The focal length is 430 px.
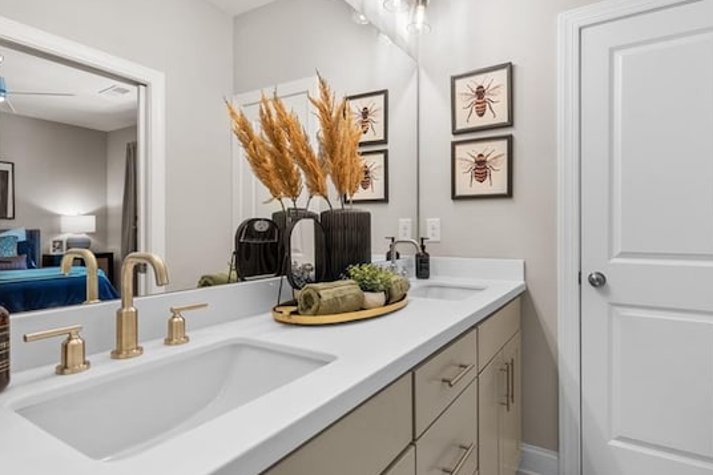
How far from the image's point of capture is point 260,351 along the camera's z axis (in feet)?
3.23

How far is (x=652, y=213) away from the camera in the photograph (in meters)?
1.63

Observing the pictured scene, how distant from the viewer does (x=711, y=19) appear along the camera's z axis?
5.00 feet

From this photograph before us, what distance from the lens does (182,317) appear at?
103 cm

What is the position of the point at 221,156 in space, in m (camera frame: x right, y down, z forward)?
(-0.37, -0.22, 1.17)

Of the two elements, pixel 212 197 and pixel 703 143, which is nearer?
pixel 212 197

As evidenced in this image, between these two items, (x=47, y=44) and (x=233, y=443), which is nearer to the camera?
(x=233, y=443)

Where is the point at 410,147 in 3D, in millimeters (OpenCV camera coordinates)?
(267, -449, 2109)

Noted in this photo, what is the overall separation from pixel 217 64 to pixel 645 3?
1.64 metres

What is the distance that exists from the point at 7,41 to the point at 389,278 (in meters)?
1.03

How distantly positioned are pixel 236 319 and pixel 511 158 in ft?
4.53

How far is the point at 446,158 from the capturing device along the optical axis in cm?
209

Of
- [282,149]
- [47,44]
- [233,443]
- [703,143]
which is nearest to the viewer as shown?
[233,443]

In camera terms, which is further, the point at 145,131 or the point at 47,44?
the point at 145,131

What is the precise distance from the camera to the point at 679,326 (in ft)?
5.26

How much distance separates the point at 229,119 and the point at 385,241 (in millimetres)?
992

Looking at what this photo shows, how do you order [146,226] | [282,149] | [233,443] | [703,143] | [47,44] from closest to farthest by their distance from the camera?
[233,443] < [47,44] < [146,226] < [282,149] < [703,143]

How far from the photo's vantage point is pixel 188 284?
110 cm

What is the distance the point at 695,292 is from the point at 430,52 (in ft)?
5.08

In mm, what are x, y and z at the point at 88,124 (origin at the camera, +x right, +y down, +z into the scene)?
(-535, -227, 866)

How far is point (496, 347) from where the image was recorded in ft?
4.98

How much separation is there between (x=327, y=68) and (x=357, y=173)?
1.36 ft

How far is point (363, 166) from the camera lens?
171 cm
